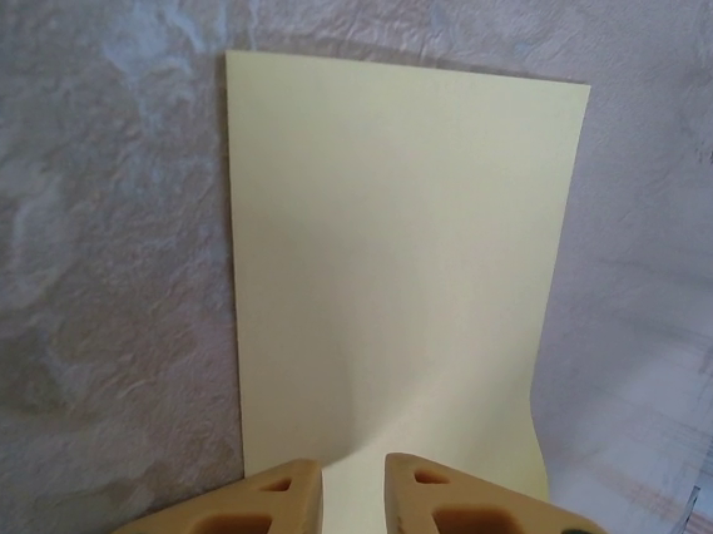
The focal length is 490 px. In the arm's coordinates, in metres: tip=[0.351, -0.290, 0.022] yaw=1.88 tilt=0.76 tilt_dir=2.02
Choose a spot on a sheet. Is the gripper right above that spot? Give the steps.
Sheet: at (387, 252)
Where the gripper would land: (334, 465)
Offset right in the picture ≈ 0.011 m
Offset up in the picture ≈ 0.042 m
Picture right, in the arm's axes = (cos(yaw), sin(yaw)) = (cos(1.88), sin(1.88)) = (-0.304, 0.953)
Picture up, in the arm's axes = (-sin(yaw), cos(yaw)) = (-0.953, -0.304)
Move = offset right × picture right + offset up × picture up = 0.011 × (-0.304, 0.953) + 0.042 × (-0.953, -0.304) = (-0.043, -0.002) m
Goal = tip + move = (0.351, -0.290) + (-0.043, -0.002) = (0.308, -0.292) m
Length of the move = √((-0.043)² + (-0.002)²) = 0.043 m
Lined up (within 0.02 m)? 0.043 ≥ 0.02, so no
